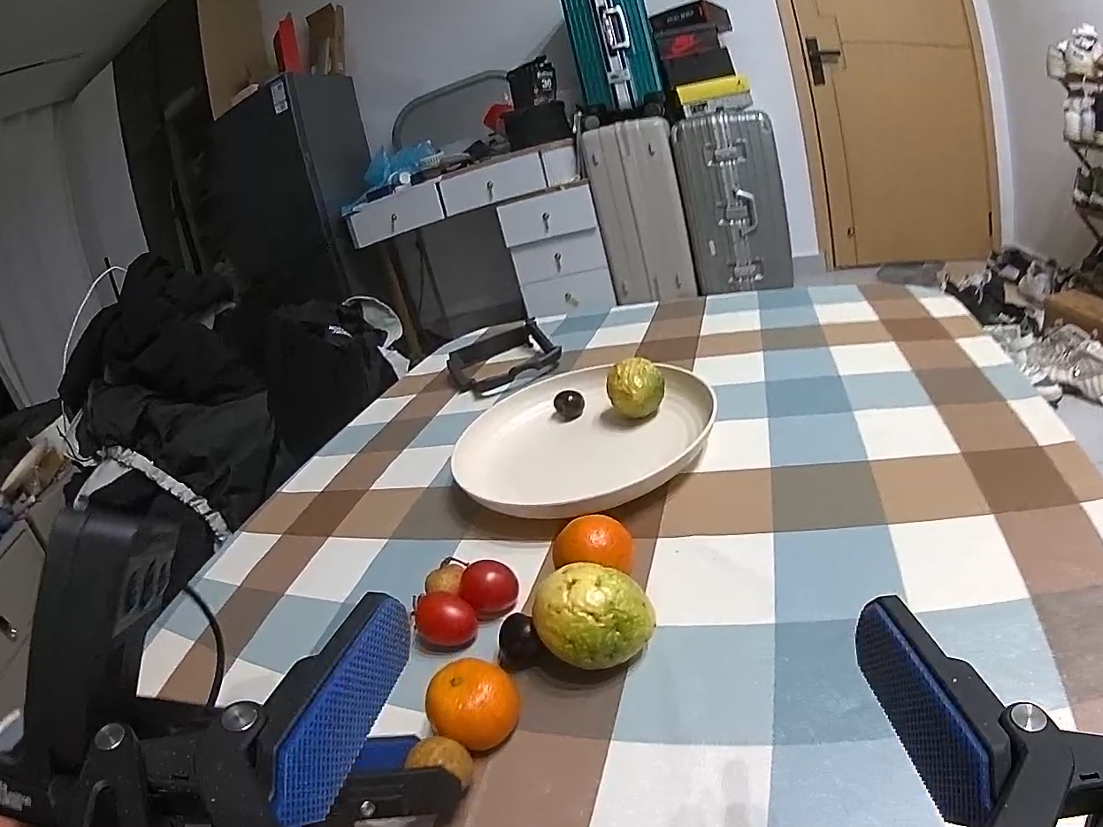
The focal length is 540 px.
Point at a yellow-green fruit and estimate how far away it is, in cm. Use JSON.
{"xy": [634, 385], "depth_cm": 40.0}
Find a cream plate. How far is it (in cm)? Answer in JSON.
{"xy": [521, 460], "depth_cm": 41.1}
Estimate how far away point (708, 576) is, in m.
0.28
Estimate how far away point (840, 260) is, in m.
2.26
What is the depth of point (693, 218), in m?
1.75
